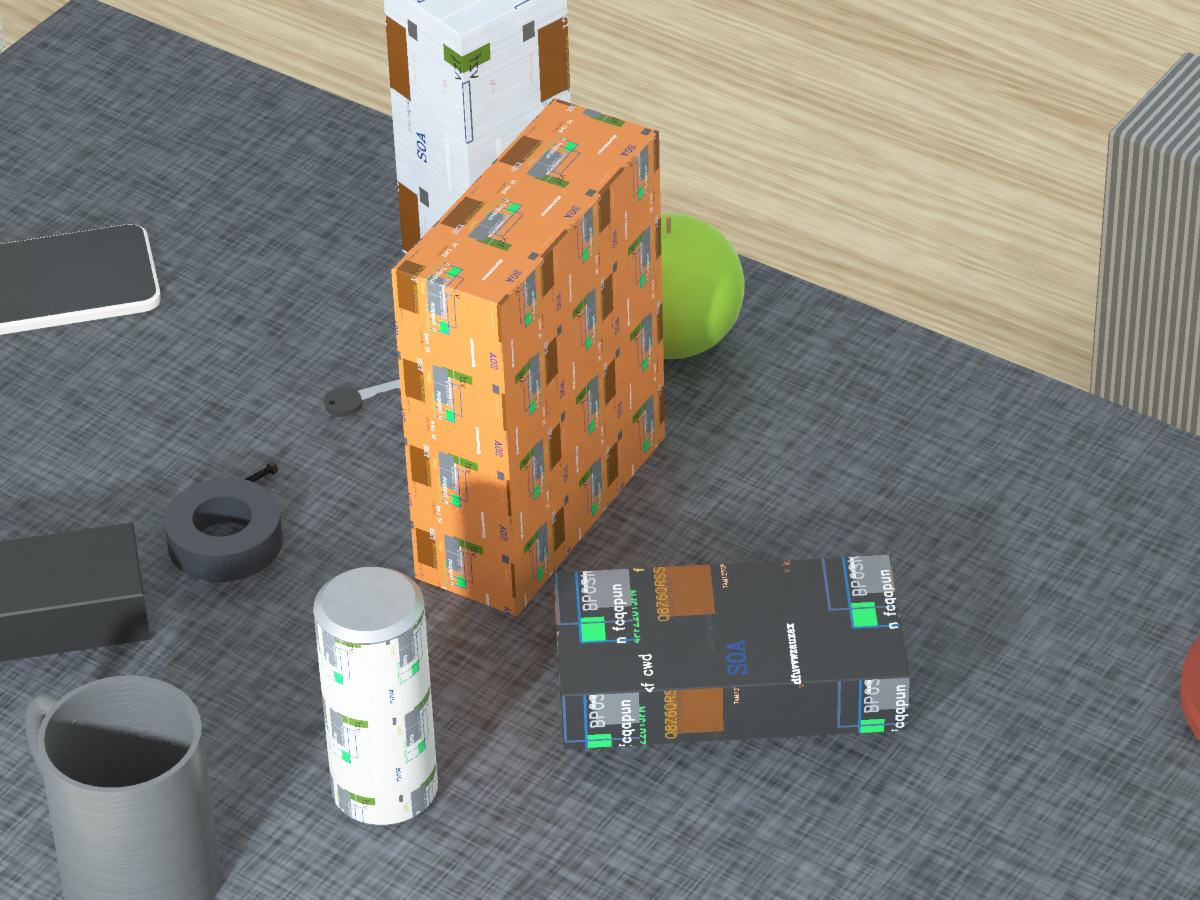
What's the range from the camera to the box at (x=730, y=652) in metres? 2.00
Which has more distance from the camera: the bolt at (x=264, y=472) or the mug at (x=134, y=822)? bolt
How far into the scene is the surface at (x=517, y=406), counting from the camera in metres? 1.99
The mug at (x=134, y=822) and the can at (x=376, y=695): distance in metres? 0.13
How far from the camera would you say the can at (x=376, y=695) is in metres? 1.90
The surface at (x=565, y=106) — depth in metres? 2.06
How far is the surface at (x=616, y=427) from me, looking through this camera in metres? 2.12
